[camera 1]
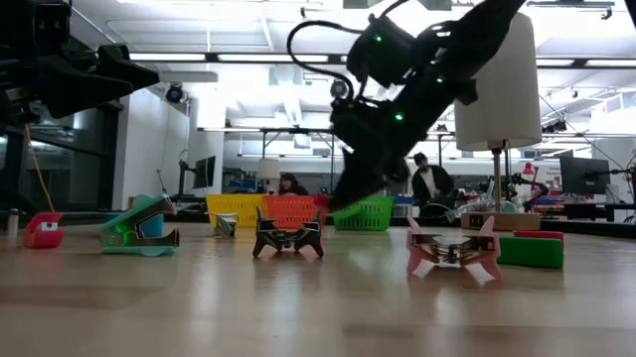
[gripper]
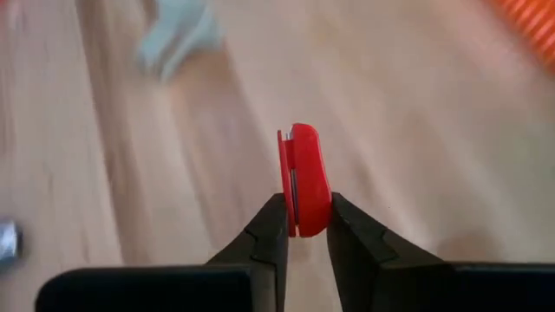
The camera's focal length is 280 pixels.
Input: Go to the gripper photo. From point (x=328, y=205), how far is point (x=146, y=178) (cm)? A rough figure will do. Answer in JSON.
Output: {"estimate_cm": 11}
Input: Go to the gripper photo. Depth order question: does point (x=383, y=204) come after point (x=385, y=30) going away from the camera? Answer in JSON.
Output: {"estimate": false}
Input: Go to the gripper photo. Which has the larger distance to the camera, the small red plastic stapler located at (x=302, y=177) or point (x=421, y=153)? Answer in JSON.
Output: {"estimate": "point (x=421, y=153)"}
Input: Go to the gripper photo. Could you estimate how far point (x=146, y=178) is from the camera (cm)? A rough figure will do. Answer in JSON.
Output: {"estimate_cm": 15}
